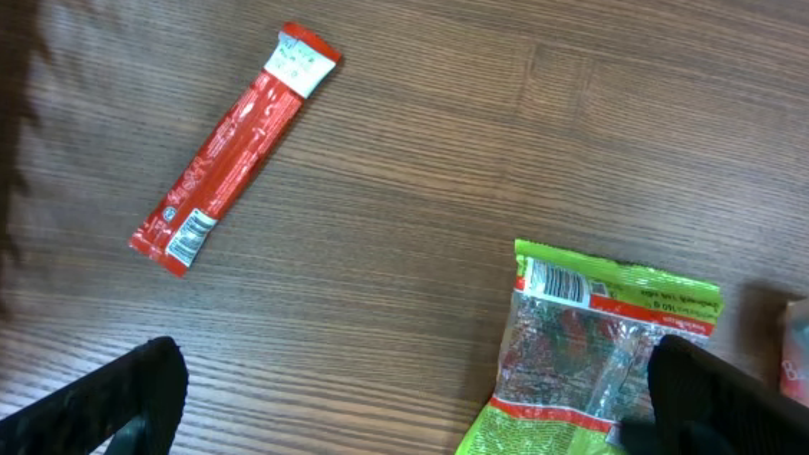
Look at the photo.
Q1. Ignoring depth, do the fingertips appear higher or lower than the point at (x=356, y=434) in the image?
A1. In the image, the fingertips appear higher than the point at (x=356, y=434).

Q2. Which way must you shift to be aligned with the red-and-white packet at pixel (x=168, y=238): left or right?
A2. Going by the photo, left.

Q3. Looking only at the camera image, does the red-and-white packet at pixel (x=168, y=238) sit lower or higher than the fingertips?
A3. The red-and-white packet at pixel (x=168, y=238) is higher in the camera image.

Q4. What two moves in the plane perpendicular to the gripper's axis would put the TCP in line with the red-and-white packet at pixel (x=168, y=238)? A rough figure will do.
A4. It's 137 mm to the left and 60 mm down.

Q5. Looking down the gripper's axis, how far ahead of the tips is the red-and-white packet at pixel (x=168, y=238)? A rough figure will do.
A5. Something like 147 mm.

